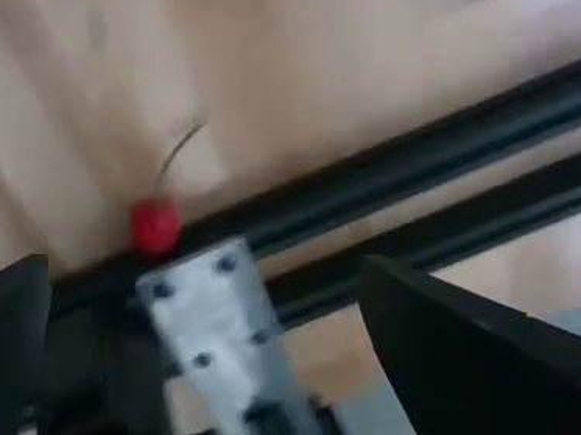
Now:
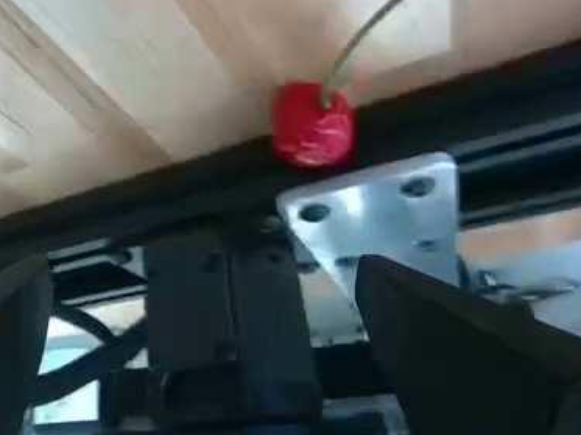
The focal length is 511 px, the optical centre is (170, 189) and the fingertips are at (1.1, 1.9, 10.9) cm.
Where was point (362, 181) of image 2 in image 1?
[189, 260]
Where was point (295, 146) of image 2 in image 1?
[144, 236]
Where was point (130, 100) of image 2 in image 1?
[37, 211]
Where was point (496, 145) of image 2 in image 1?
[272, 231]
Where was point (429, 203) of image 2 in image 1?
[240, 281]
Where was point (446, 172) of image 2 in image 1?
[241, 249]
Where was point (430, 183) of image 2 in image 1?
[236, 257]
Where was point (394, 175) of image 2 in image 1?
[211, 252]
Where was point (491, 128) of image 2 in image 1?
[262, 220]
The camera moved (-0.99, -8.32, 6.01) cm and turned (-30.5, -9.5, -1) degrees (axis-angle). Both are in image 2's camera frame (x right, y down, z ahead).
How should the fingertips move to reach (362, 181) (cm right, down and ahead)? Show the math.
Match in image 1: (189, 260)
Lens distortion: small
With the camera's turn undone = (189, 260) rotated by (30.5, 9.5, 1) degrees = (283, -25)
Disparity in y = -25 - 181 = -206 px
Pixels from centre = -25 - 189 = -214 px
Depth = (focal length * move down - pixels from centre * move ahead) / disparity = (511 * (-8.32) - (-214) * 6.01) / (-206) = (-4251.52 - (-1286.14)) / (-206) = -2965.38 / (-206) = 14.4 cm
Right of the camera = (x - centre x) * depth / focal length = (362 - 170) * 14.4 / 511 = 5.4 cm
Down from the camera = (y - centre y) * depth / focal length = (181 - 189) * 14.4 / 511 = -0.2 cm
From the fingertips = (right, down, depth) - fingertips = (5.4, -0.2, 14.4) - (1.1, 1.9, 10.9) = (4.3, -2.1, 3.5) cm
Between the fingers? no
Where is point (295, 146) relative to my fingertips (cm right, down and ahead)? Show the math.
Match in image 1: (144, 236)
Lens distortion: small
With the camera's turn undone = (144, 236) rotated by (30.5, 9.5, 1) degrees = (235, -53)
Disparity in y = -53 - 146 = -199 px
Pixels from centre = -53 - 189 = -242 px
Depth = (focal length * move down - pixels from centre * move ahead) / disparity = (511 * (-8.32) - (-242) * 6.01) / (-199) = (-4251.52 - (-1454.42)) / (-199) = -2797.1 / (-199) = 14.1 cm
Right of the camera = (x - centre x) * depth / focal length = (295 - 170) * 14.1 / 511 = 3.4 cm
Down from the camera = (y - centre y) * depth / focal length = (146 - 189) * 14.1 / 511 = -1.2 cm
From the fingertips = (right, down, depth) - fingertips = (3.4, -1.2, 14.1) - (1.1, 1.9, 10.9) = (2.3, -3.1, 3.2) cm
Between the fingers? no
